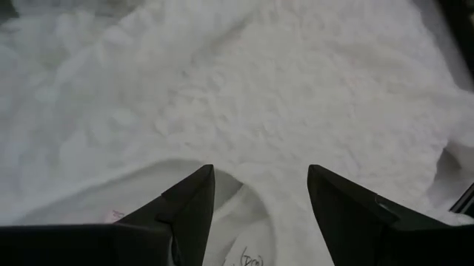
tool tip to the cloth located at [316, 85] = 20 cm.
